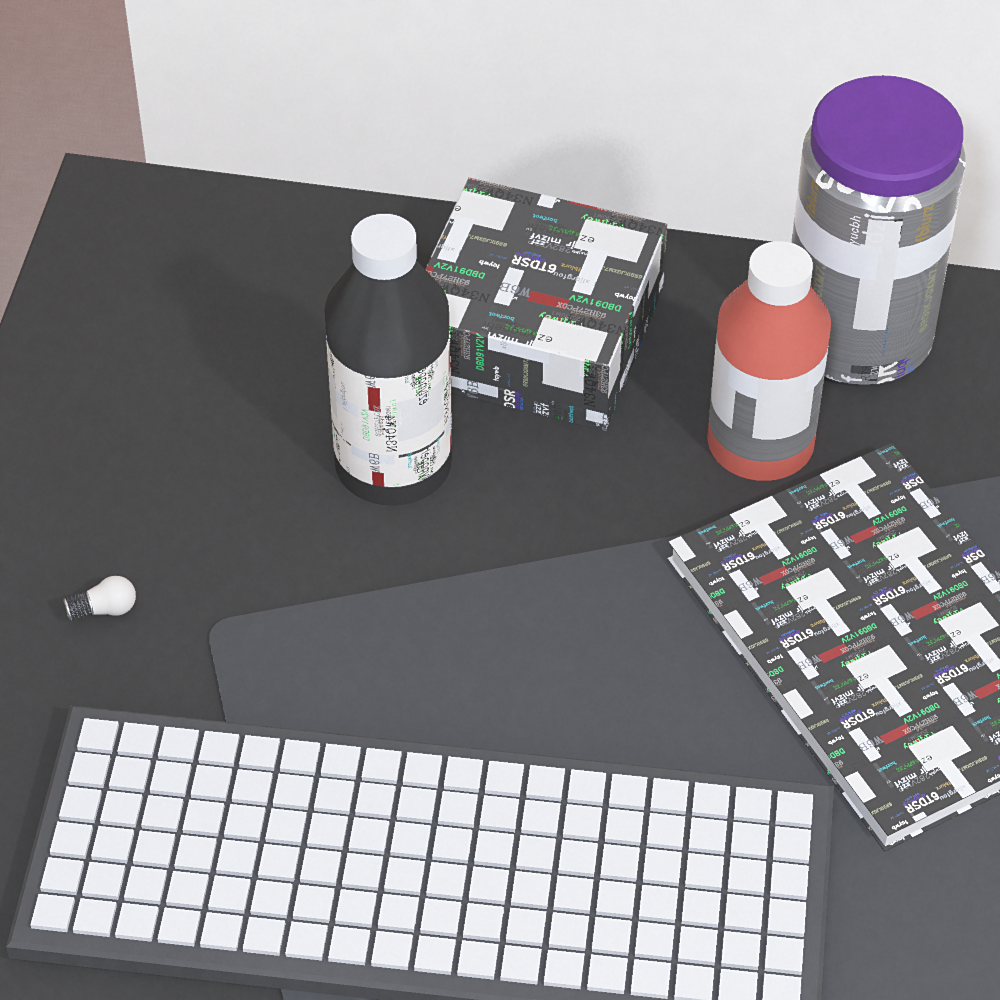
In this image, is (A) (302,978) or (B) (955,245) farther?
(B) (955,245)

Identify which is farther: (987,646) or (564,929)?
(987,646)

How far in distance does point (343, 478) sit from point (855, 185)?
294mm

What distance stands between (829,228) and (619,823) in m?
0.32

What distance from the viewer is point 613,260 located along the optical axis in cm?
146.0

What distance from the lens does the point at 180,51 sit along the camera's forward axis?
1729mm

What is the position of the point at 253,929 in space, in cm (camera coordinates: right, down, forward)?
(-10.9, 18.9, 124.9)

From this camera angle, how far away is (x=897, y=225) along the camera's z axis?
54.17 inches

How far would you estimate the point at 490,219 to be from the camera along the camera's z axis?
147.8 centimetres

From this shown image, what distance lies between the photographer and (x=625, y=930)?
4.098 feet

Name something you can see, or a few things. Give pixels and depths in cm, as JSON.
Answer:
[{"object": "bottle", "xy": [389, 368], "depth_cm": 134.3}, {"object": "bulb", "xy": [103, 599], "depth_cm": 136.7}]

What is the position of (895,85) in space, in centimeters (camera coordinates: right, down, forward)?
(19.5, -20.4, 139.5)

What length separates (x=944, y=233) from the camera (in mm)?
1401

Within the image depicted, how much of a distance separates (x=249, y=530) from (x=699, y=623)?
0.753 ft

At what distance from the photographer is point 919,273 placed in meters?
1.41

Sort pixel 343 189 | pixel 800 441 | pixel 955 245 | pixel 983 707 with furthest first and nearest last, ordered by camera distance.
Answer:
pixel 955 245 > pixel 343 189 > pixel 800 441 > pixel 983 707

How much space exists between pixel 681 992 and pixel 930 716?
7.52 inches

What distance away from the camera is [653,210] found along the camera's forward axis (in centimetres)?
176.5
